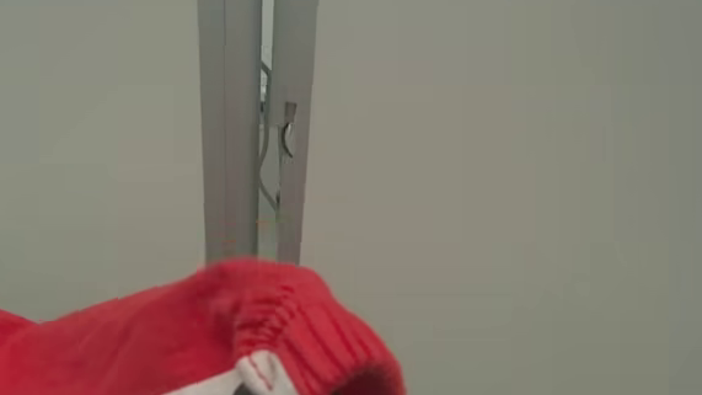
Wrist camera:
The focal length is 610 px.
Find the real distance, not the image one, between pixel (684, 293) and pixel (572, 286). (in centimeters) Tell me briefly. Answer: A string stretched from pixel (684, 293) to pixel (572, 286) would measure 5 centimeters.
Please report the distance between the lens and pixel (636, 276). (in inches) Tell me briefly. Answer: In this image, the depth of pixel (636, 276) is roughly 13 inches.
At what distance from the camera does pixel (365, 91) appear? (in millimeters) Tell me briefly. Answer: Pixel (365, 91) sits 356 millimeters from the camera.
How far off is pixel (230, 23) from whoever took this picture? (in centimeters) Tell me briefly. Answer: The distance between the lens and pixel (230, 23) is 37 centimeters.
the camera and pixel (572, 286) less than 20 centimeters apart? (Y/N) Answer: N
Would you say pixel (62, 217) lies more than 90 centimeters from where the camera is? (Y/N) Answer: N
